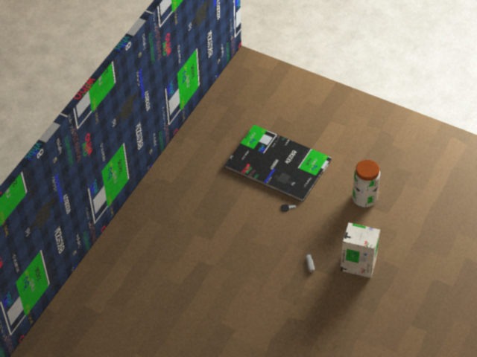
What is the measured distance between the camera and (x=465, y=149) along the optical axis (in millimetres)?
3435

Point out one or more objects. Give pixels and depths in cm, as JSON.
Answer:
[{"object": "book", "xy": [278, 163], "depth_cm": 340.0}, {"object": "jar", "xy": [366, 183], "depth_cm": 323.4}]

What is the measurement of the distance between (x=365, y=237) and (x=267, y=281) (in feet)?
0.904

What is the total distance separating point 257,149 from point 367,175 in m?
0.354

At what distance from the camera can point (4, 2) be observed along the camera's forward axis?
4.851 meters

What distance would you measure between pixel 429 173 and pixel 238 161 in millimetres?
512

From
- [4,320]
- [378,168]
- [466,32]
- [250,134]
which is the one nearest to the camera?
[4,320]

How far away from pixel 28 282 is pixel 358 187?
2.875 ft

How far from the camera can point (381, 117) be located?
351.1cm

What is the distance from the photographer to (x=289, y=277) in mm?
3189

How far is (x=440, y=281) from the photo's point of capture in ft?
10.413

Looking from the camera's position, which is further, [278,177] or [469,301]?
[278,177]

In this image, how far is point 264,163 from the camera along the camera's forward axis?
340.0 cm

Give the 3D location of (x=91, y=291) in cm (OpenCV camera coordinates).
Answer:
(-36.9, 28.5, 317.3)

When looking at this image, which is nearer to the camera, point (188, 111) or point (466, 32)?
point (188, 111)

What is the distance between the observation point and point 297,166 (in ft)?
11.131

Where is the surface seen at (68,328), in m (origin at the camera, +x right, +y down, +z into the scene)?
(-0.419, 0.369, 3.108)

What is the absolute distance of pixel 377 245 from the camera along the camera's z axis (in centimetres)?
314.7
